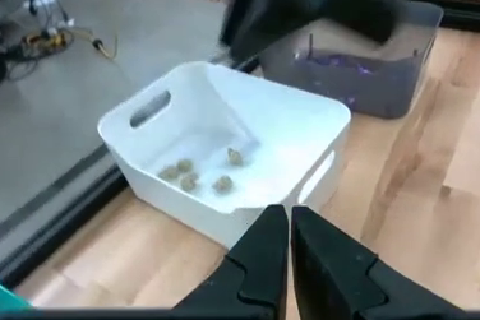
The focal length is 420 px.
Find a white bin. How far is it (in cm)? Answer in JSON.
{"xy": [210, 110], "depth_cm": 45.3}
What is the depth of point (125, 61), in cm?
244.1
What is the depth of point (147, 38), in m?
2.649
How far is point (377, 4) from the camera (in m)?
0.214
